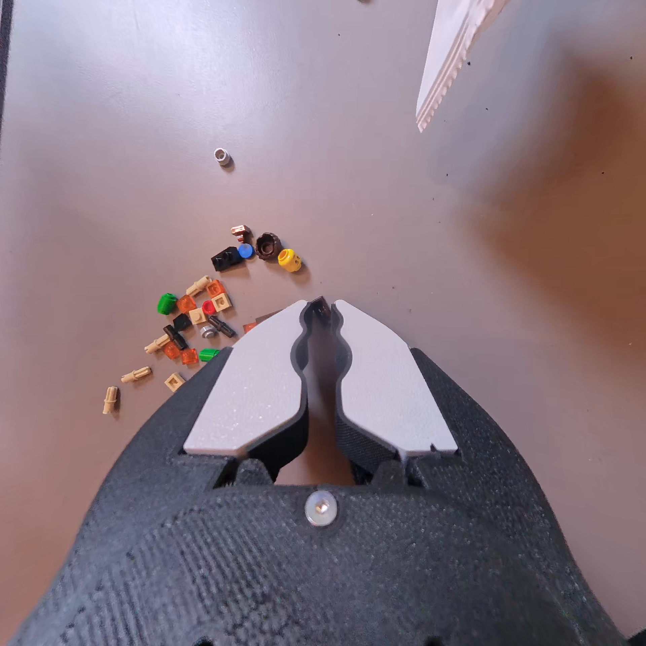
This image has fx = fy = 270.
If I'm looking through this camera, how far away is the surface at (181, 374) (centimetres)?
Estimated at 16 centimetres.
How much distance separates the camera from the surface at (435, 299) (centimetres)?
I'd estimate 14 centimetres.
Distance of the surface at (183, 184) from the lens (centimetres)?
It's roughly 15 centimetres from the lens.
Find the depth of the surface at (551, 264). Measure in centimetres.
Approximately 13 centimetres.
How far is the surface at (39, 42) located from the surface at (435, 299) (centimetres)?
Looks like 26 centimetres.
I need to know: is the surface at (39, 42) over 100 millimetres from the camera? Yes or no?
Yes.
